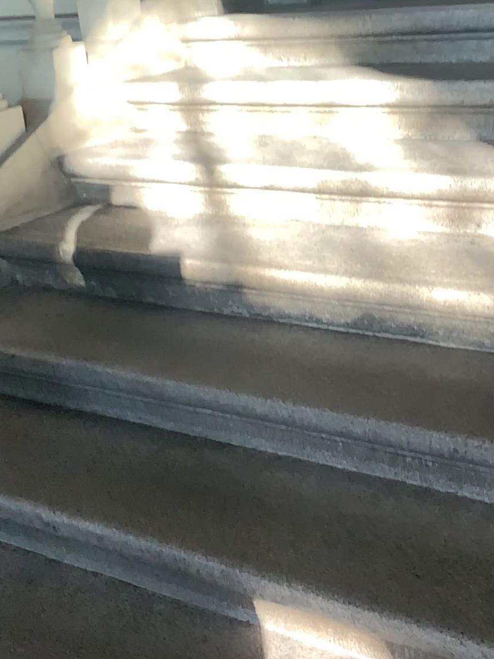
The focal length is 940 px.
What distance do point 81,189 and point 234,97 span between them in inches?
20.3

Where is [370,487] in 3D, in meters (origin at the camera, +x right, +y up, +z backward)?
(0.22, -0.29, -1.69)

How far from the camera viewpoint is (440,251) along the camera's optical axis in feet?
6.58

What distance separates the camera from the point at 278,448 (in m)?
1.81

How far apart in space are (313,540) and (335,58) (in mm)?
1620

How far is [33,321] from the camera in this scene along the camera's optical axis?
2263 millimetres

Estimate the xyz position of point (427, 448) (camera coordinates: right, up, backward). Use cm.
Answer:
(31, -21, -161)

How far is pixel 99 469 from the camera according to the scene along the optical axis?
185 cm

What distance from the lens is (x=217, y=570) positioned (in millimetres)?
1566

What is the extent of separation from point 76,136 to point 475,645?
1.94 meters

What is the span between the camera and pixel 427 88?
2.43 m

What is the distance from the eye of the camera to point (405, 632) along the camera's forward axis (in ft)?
4.54

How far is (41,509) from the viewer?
1753mm

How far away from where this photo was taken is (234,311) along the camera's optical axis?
2.09 m

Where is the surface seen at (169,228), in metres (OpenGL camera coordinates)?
(-0.20, 0.25, -2.35)
